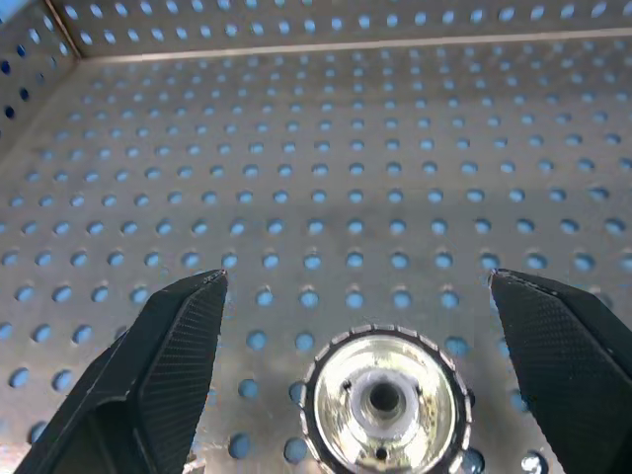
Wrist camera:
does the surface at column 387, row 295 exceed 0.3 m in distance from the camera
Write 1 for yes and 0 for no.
0
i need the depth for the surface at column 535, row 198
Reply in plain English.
The surface at column 535, row 198 sits about 0.181 m away.
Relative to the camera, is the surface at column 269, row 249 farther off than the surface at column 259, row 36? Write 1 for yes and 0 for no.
0
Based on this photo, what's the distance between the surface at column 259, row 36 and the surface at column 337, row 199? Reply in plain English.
roughly 0.151 m
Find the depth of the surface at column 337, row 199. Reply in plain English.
The camera is 0.190 m from the surface at column 337, row 199.
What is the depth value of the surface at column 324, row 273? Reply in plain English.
It's 0.168 m away.
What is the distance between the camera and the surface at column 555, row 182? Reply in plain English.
It's about 0.186 m away.
